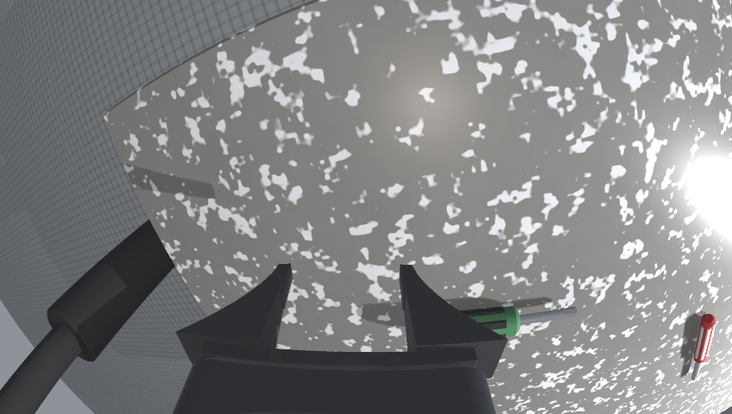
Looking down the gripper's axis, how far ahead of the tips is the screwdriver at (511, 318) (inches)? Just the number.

0.8

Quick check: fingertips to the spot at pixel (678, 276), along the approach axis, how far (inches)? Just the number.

0.8

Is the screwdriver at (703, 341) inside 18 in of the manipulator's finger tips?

Yep

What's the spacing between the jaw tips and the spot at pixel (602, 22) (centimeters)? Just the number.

18.0

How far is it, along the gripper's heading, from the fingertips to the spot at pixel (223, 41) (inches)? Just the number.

2.3

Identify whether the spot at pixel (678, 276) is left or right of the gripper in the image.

right

